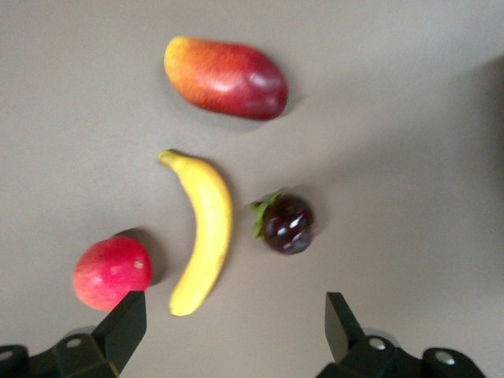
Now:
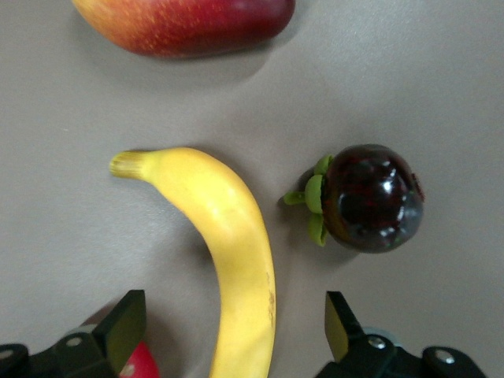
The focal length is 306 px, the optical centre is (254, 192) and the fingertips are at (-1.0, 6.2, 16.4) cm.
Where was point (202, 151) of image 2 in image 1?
[211, 165]
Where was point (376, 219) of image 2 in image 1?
[282, 238]
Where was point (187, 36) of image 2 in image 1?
[218, 108]
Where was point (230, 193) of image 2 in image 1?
[217, 196]
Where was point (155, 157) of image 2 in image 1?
[184, 162]
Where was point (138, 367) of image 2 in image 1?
[144, 265]
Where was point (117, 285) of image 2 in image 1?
[142, 219]
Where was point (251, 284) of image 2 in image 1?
[212, 247]
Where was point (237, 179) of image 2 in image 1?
[225, 189]
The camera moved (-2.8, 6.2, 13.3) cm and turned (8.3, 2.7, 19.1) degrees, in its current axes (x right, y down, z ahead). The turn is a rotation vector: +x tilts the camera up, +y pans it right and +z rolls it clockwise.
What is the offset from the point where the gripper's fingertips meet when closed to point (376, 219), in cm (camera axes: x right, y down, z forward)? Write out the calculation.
Match in image 1: (282, 238)
Lens distortion: small
Corrected for the turn = (282, 238) rotated by (-8.3, -2.7, -19.1) degrees = (290, 274)
Disparity in x = 290 - 376 = -86 px
Pixels from centre = 290 - 254 = 36 px
Depth = (focal length * move right - pixels from centre * move ahead) / disparity = (306 * (-2.8) - 36 * 13.3) / (-86) = (-856.8 - 478.8) / (-86) = -1335.6 / (-86) = 15.5 cm
Right of the camera = (x - centre x) * depth / focal length = (376 - 254) * 15.5 / 306 = 6.2 cm
Down from the camera = (y - centre y) * depth / focal length = (219 - 192) * 15.5 / 306 = 1.4 cm
From the fingertips = (right, down, depth) - fingertips = (6.2, 1.4, 15.5) - (-1.0, 6.2, 16.4) = (7.2, -4.8, -0.9) cm
Between the fingers? no
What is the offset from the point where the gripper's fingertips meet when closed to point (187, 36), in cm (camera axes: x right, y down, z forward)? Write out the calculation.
Match in image 1: (218, 108)
Lens distortion: small
Corrected for the turn = (218, 108) rotated by (-8.3, -2.7, -19.1) degrees = (187, 171)
Disparity in y = 171 - 36 = 135 px
Pixels from centre = 171 - 192 = -21 px
Depth = (focal length * move down - pixels from centre * move ahead) / disparity = (306 * 6.2 - (-21) * 13.3) / 135 = (1897.2 - (-279.3)) / 135 = 2176.5 / 135 = 16.1 cm
Right of the camera = (x - centre x) * depth / focal length = (187 - 254) * 16.1 / 306 = -3.5 cm
Down from the camera = (y - centre y) * depth / focal length = (36 - 192) * 16.1 / 306 = -8.2 cm
From the fingertips = (right, down, depth) - fingertips = (-3.5, -8.2, 16.1) - (-1.0, 6.2, 16.4) = (-2.5, -14.4, -0.3) cm
Between the fingers? no
